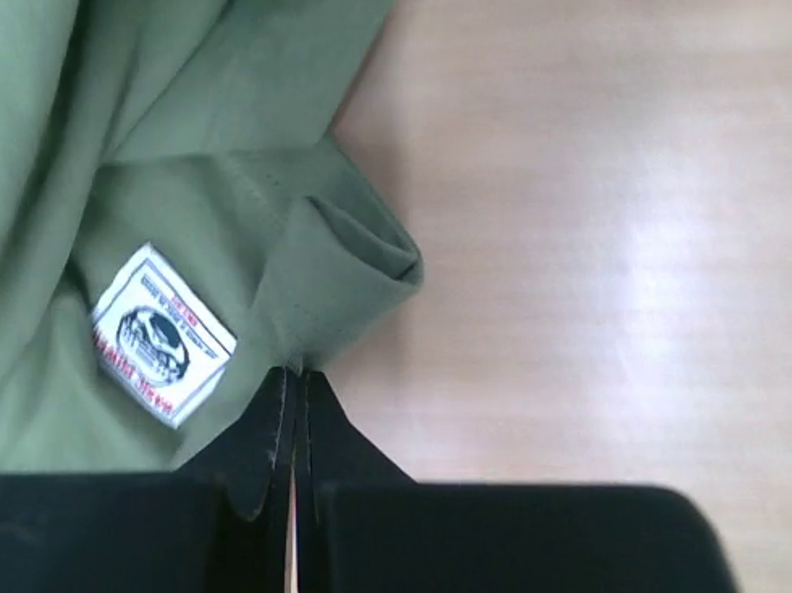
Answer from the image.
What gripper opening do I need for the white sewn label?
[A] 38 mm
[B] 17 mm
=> A
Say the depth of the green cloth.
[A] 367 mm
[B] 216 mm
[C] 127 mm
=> C
